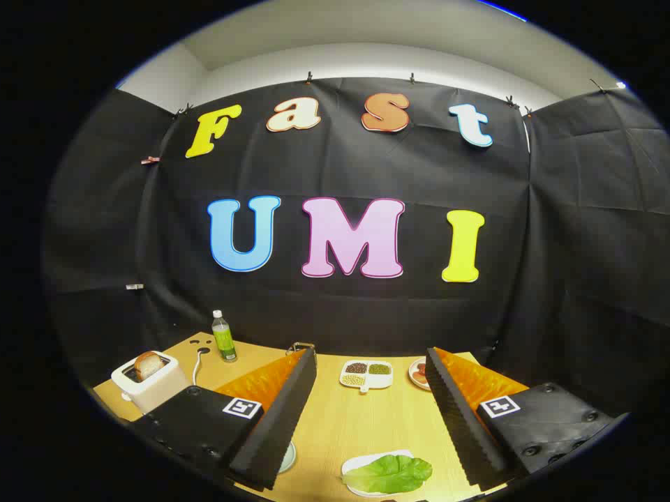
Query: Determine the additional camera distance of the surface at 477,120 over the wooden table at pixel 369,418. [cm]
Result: 35.0
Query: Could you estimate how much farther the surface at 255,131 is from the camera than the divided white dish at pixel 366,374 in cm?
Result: 27.7
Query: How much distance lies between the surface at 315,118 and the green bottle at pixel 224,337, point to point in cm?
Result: 102.4
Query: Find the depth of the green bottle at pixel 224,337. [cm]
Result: 65.6
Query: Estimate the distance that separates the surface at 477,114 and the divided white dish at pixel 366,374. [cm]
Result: 132.4
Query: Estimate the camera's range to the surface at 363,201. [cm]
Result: 78.5
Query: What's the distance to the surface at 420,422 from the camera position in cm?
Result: 35.0
